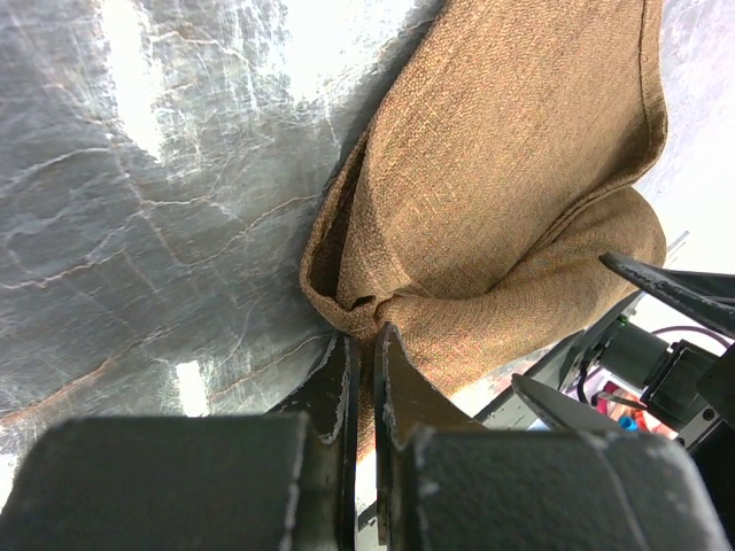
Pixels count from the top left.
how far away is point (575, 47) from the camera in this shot approximately 16.7 cm
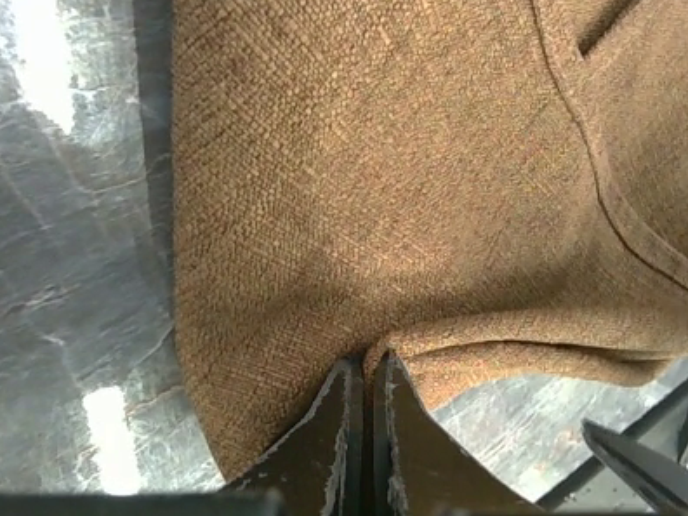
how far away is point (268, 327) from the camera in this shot approximately 13.8 cm
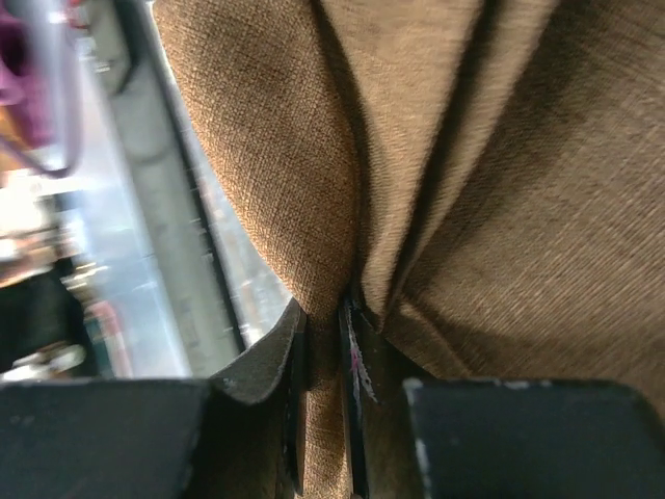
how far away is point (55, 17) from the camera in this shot approximately 38.9 cm
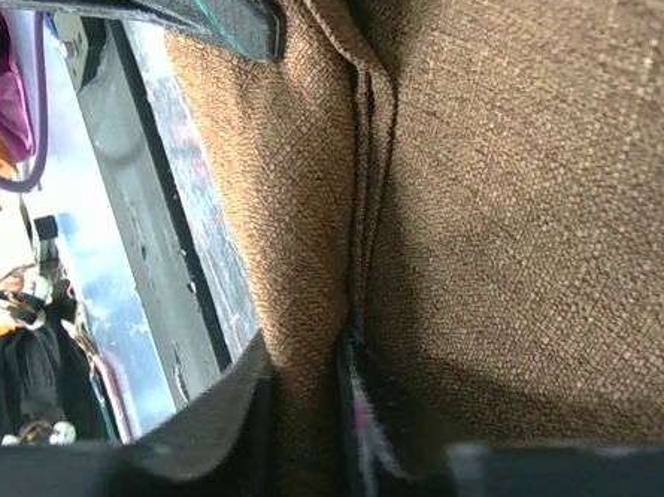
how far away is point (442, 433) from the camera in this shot approximately 8.2 cm
